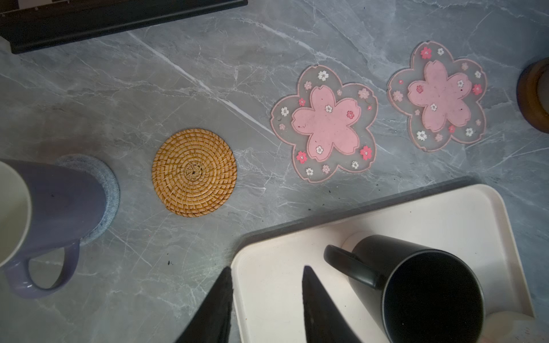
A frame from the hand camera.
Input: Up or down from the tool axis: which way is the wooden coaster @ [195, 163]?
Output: Down
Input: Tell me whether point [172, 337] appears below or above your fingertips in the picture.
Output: Below
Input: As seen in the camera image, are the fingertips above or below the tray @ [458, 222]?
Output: Below
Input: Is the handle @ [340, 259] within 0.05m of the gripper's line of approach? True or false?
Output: False
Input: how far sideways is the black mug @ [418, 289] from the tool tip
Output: Right 0.163m
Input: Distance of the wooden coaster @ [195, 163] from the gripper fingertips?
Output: 0.191m
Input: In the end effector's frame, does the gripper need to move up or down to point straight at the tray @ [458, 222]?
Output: Down
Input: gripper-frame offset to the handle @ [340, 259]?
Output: Right 0.068m, down 0.061m, forward 0.061m
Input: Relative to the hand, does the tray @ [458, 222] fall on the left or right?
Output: Right
